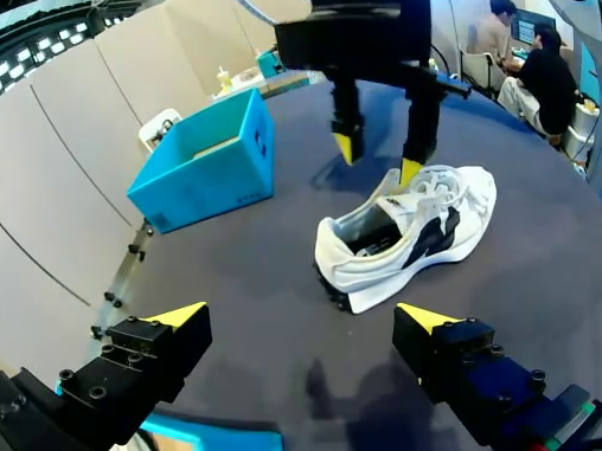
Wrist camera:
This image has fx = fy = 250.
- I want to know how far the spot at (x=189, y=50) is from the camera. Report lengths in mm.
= 1951
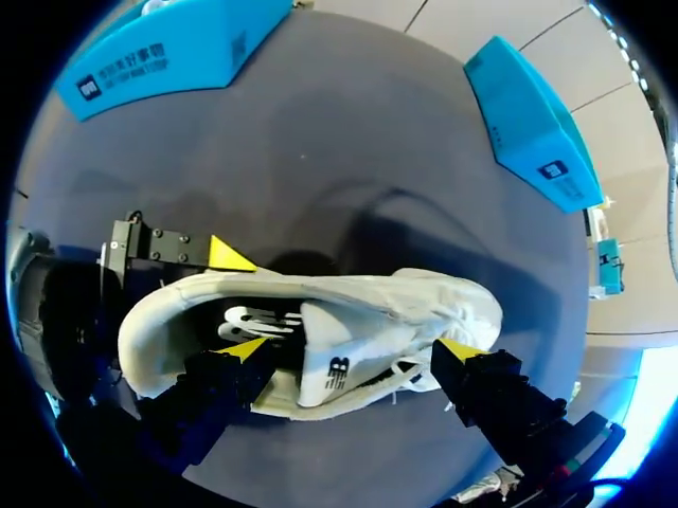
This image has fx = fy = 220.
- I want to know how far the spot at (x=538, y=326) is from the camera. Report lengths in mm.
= 295
